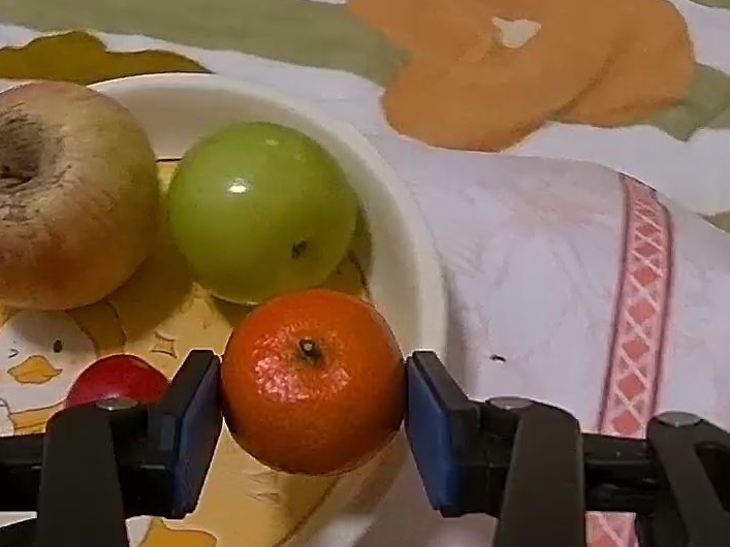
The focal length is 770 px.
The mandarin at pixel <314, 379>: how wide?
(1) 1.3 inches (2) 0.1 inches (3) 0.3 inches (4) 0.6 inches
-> (1)
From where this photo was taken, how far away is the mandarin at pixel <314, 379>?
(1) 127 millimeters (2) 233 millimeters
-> (1)
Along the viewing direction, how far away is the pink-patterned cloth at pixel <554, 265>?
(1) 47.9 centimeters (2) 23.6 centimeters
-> (2)
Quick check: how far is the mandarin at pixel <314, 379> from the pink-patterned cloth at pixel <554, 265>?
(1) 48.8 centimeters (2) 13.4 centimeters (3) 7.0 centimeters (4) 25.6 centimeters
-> (2)
